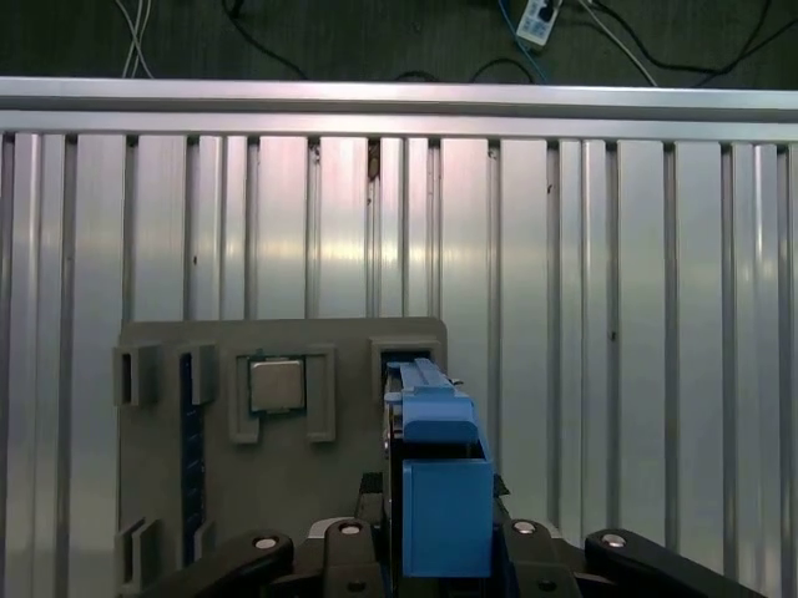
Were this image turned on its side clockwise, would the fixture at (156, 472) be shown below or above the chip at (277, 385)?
above

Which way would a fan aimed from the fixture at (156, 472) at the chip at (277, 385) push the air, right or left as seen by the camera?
right

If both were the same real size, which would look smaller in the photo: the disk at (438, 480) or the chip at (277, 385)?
the chip

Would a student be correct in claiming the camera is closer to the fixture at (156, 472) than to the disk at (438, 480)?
no

